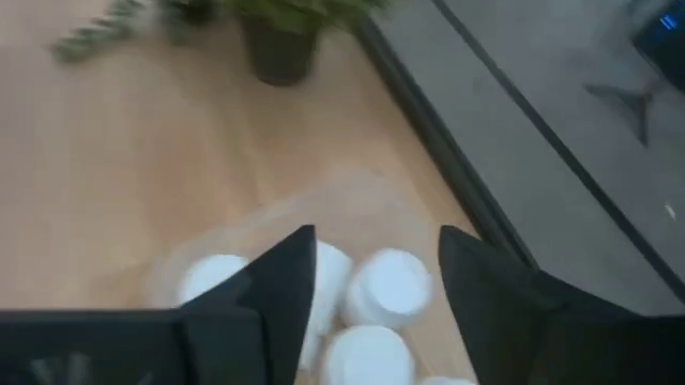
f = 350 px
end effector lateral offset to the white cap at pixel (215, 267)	Left 3.0 inches
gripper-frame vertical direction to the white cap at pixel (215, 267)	Down
